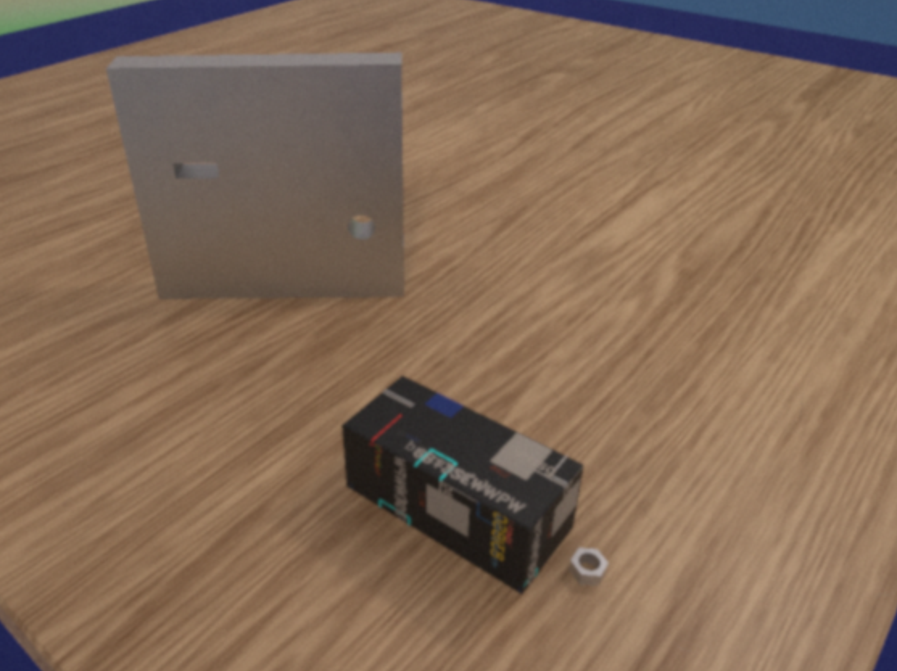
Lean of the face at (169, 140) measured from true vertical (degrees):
0
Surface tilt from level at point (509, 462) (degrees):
0
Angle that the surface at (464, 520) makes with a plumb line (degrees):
0
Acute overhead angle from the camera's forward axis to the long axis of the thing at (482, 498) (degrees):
56
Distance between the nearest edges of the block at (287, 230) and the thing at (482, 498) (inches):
5
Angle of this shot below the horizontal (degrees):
37
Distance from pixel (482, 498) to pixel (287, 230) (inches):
9
